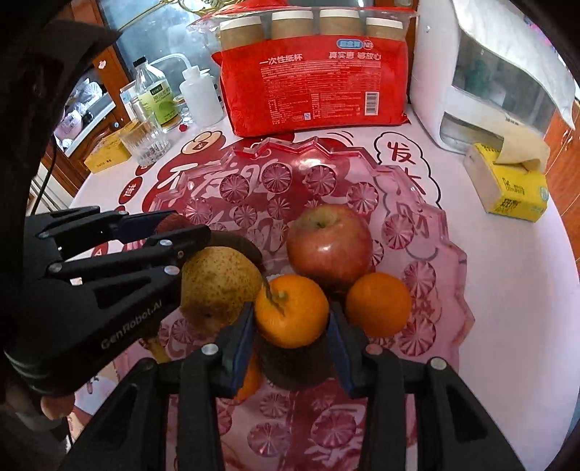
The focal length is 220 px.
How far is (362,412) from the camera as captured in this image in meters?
0.108

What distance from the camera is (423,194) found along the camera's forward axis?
232mm

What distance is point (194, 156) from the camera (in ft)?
1.048

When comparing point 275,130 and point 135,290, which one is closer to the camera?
point 135,290

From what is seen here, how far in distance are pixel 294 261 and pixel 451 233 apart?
0.186 m

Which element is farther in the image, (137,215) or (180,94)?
(180,94)

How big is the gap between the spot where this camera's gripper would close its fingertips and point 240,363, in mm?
57

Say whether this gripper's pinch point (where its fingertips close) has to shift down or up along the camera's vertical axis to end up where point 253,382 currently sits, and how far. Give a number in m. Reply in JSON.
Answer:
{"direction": "down", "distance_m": 0.048}

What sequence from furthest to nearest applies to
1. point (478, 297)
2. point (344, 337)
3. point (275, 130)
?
point (275, 130), point (478, 297), point (344, 337)

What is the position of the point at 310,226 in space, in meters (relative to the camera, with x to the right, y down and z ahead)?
(0.014, -0.016, 0.155)

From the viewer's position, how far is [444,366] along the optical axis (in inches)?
2.41

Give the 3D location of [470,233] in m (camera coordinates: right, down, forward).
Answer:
(0.214, -0.019, 0.200)

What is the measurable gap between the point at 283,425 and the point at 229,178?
0.709 ft

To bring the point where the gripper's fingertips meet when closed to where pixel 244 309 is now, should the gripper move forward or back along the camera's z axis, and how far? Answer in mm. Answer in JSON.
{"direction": "back", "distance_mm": 20}

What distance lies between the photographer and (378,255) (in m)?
0.177

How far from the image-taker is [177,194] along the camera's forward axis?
0.617ft

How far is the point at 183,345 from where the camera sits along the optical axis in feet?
0.504

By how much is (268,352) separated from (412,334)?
3.88 inches

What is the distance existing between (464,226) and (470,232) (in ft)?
0.036

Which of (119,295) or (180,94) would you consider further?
(180,94)

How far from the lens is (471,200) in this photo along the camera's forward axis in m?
0.220

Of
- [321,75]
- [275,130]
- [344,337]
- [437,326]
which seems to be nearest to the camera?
[344,337]

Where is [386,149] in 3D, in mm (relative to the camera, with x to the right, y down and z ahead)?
(137, -144, 275)

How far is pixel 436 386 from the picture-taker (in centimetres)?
5.4

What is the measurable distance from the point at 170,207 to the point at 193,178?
0.036 m

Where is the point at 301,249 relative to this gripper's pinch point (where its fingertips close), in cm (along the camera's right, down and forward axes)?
(0.7, -3.7, 2.6)

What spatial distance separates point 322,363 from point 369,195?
0.140 meters
